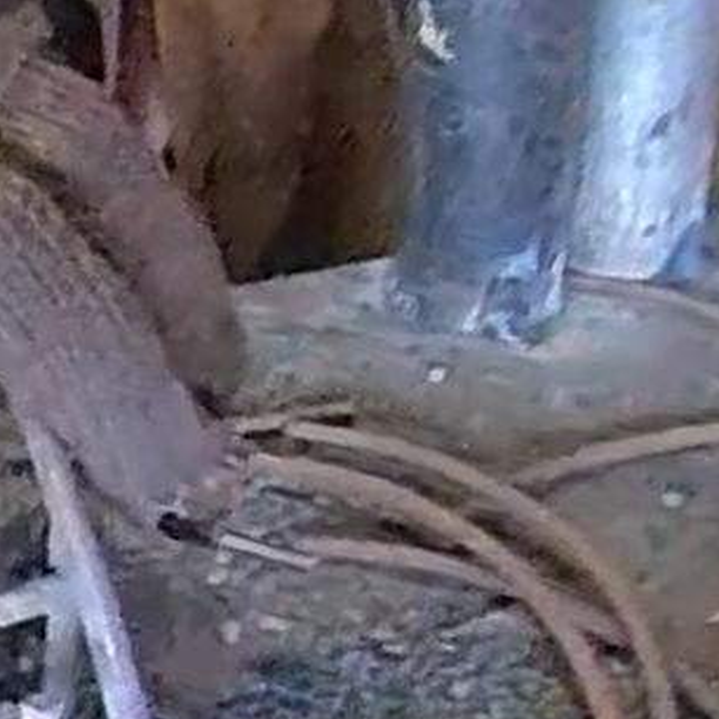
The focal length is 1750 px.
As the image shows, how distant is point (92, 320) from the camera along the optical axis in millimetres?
245

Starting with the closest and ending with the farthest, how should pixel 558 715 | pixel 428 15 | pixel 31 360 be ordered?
pixel 31 360 → pixel 558 715 → pixel 428 15

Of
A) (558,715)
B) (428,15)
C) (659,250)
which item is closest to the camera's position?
(558,715)

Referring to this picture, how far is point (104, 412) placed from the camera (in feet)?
0.802

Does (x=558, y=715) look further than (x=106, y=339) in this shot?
Yes

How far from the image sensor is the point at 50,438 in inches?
9.61

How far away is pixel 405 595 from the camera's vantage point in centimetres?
39.9

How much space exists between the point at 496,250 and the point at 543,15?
69 mm

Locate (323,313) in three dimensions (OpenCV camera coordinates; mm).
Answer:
(-11, -13, 512)

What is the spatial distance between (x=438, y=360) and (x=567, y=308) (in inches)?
1.80

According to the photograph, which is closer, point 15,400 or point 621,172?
point 15,400

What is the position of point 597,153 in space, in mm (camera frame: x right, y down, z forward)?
(67, -58, 507)

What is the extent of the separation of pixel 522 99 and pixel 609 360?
79mm

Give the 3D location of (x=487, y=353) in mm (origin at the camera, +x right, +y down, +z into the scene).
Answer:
(36, -2, 498)

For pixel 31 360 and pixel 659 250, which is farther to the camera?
pixel 659 250

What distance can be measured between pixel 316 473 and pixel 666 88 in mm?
153

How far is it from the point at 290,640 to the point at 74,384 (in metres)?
0.156

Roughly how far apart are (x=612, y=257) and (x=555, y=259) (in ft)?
0.091

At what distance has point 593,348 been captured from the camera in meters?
0.504

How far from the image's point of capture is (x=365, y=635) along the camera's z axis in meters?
0.388

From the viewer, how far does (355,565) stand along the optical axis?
16.01 inches

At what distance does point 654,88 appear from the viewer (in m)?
0.494

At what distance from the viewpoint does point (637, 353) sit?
502 millimetres
